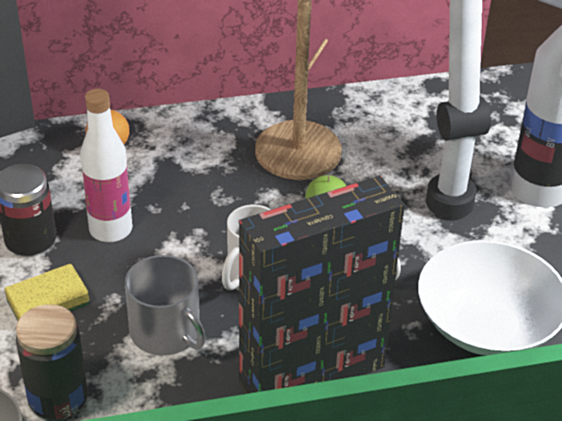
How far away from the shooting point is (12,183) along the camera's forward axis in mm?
1562

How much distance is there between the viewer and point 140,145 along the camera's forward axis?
180.4cm

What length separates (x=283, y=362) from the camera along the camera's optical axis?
1388mm

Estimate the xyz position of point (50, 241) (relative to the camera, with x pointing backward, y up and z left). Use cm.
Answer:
(-162.4, -4.3, 31.6)

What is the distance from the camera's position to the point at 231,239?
153.5 centimetres

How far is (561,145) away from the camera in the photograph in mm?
1641

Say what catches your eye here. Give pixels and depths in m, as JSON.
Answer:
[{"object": "bottle", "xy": [104, 173], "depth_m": 1.563}, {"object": "jar", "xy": [26, 210], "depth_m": 1.562}]

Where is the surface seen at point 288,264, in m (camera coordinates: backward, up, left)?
(-1.278, -0.058, -0.008)

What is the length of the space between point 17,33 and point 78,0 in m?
0.485

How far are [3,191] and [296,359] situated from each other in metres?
0.457

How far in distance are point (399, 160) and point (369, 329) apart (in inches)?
17.07

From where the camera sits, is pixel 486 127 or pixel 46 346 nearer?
pixel 46 346

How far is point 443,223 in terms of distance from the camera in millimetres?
1691

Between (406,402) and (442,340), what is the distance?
0.340 metres

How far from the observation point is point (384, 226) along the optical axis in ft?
4.305

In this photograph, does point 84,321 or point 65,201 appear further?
point 65,201

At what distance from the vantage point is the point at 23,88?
159.2 cm

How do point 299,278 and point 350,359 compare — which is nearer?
point 299,278
